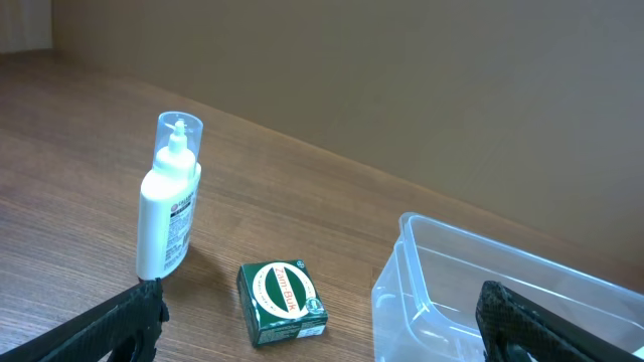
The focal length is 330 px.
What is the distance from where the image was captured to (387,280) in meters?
0.305

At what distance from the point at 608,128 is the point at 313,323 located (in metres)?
0.609

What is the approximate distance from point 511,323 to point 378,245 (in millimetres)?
353

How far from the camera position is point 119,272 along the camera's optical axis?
26.7cm

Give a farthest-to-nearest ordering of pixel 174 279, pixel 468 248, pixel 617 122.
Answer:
pixel 617 122 > pixel 468 248 > pixel 174 279

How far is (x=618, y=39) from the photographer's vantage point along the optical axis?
49.1 cm

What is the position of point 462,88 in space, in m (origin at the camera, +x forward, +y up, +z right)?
(0.550, 0.157, 0.236)

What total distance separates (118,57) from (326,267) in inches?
21.52

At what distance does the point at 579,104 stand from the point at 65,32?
0.899m

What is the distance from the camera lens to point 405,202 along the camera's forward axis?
0.560 metres

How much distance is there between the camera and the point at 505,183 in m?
0.622

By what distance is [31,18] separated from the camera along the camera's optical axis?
537 mm

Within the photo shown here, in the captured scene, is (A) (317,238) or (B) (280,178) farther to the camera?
(B) (280,178)

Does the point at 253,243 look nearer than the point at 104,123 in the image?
Yes

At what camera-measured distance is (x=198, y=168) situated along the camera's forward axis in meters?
0.257

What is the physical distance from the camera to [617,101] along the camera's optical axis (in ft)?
1.742

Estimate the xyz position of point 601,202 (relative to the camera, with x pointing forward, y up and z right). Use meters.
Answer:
(0.618, -0.040, 0.533)
